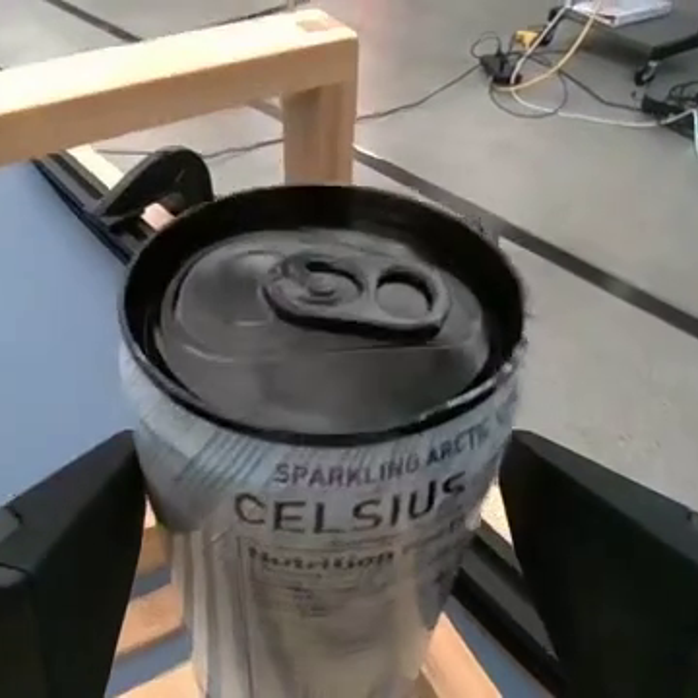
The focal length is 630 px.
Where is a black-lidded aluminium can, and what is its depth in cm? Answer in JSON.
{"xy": [322, 301], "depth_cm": 9.2}
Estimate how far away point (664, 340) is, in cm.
144.2
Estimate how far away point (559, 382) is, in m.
1.36
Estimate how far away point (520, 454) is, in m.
0.10
